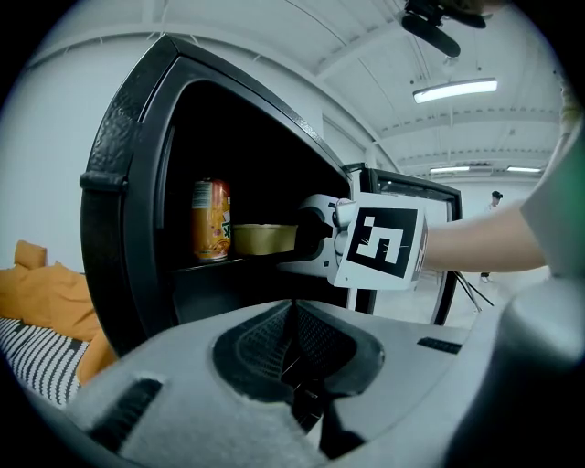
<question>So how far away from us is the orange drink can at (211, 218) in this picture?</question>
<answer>16.2 cm</answer>
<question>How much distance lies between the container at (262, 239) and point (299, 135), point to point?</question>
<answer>14.2 cm</answer>
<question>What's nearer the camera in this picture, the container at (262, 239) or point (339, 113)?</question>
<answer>The container at (262, 239)</answer>
